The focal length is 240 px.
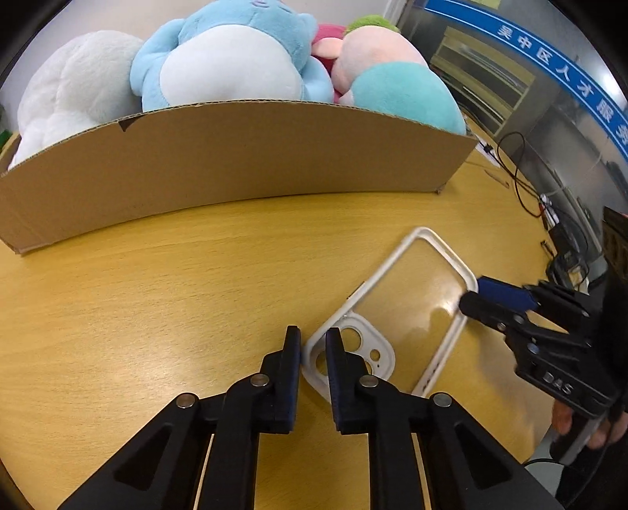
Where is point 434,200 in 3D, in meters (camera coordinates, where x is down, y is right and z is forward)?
(-0.075, 0.135, 0.230)

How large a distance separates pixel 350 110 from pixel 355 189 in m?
0.071

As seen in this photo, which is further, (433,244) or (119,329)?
(433,244)

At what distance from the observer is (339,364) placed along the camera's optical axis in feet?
0.286

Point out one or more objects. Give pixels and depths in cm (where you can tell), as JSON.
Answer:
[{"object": "cardboard box", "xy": [235, 156], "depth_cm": 15.7}, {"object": "white plush", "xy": [74, 93]}, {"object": "blue plush", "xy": [235, 54]}]

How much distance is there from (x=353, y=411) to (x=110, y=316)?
0.150 metres

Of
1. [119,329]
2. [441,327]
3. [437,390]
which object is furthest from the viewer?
[441,327]

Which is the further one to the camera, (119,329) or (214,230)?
(214,230)

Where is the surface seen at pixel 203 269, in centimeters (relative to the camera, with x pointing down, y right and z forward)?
(0.0, -6.8, 14.4)

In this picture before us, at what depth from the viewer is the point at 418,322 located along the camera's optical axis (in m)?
0.158

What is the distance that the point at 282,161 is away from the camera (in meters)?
0.176

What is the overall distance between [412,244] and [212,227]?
0.517 feet

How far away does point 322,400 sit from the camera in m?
0.123

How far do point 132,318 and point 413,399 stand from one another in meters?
0.153

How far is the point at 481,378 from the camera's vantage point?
0.479 ft

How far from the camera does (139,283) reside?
5.06 inches

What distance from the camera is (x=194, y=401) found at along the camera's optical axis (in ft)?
0.203

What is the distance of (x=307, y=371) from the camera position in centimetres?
12.4
